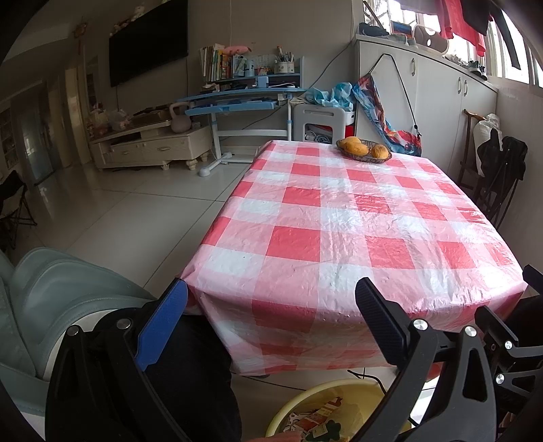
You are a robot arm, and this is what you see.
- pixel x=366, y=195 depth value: 12.7 in.
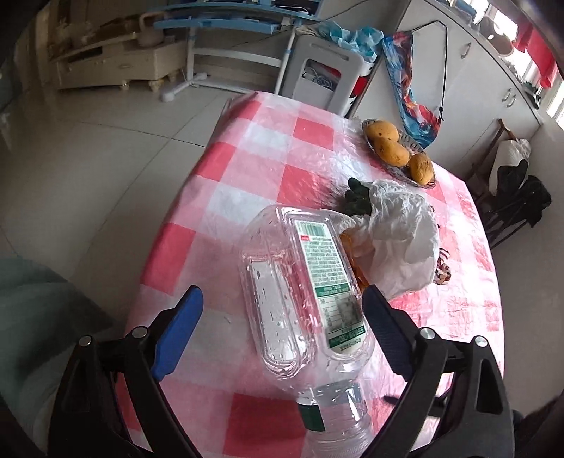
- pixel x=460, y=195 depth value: 12.9 in.
